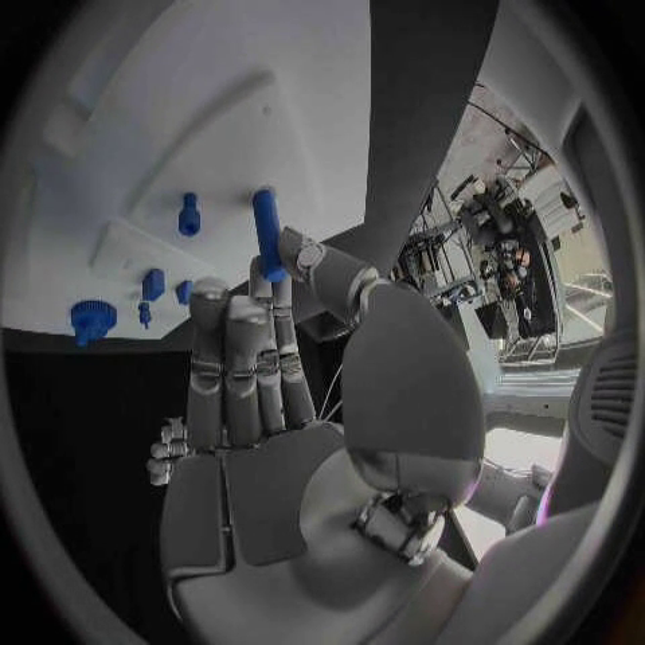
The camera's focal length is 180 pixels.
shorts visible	N
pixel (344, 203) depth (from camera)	16.3cm
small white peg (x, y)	no small white peg visible
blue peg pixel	(268, 230)
